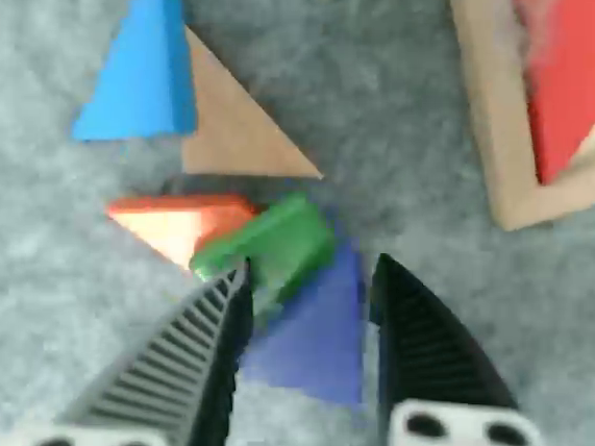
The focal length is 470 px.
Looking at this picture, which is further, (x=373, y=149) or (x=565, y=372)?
(x=565, y=372)

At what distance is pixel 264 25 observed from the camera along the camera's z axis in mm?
113

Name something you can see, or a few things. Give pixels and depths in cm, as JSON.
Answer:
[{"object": "orange triangle", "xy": [176, 226], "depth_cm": 12.3}, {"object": "dark blue triangle", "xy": [317, 335], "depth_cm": 11.7}, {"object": "light blue triangle", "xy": [139, 73], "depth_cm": 10.5}, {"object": "tan triangle", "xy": [232, 126], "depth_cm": 11.2}]

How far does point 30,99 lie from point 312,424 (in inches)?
5.29

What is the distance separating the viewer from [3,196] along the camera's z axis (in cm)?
13.0

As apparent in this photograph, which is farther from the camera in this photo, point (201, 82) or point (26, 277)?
point (26, 277)

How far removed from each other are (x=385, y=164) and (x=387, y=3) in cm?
4.0

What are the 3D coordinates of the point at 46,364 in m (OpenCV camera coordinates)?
(-0.082, 0.046, 0.155)

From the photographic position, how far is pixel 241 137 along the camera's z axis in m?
0.11

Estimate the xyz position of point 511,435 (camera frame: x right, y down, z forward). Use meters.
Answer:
(0.034, 0.033, 0.074)

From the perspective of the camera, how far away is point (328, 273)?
0.12 m

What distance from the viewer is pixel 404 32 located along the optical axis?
0.376 feet

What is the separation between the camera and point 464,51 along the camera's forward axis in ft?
0.38

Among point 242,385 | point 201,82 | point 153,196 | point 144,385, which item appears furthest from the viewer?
point 242,385

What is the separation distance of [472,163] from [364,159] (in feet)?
0.10

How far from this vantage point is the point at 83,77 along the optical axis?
11.7cm

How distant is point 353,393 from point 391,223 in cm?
4.8

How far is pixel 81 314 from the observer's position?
147mm
